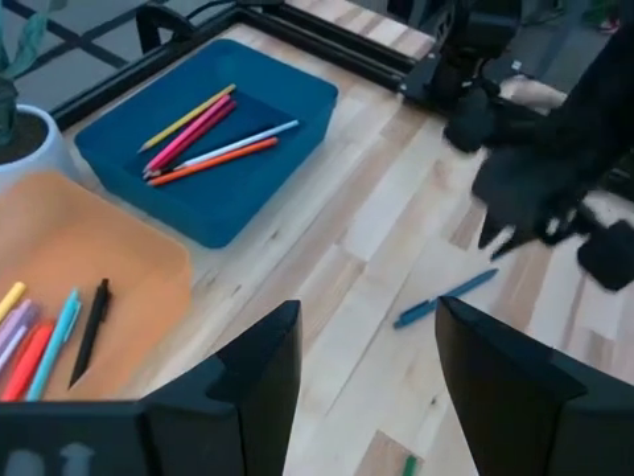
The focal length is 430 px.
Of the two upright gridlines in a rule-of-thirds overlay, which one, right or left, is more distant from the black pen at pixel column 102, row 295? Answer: right
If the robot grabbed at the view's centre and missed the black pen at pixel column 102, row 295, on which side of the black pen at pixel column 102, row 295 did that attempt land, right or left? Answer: right
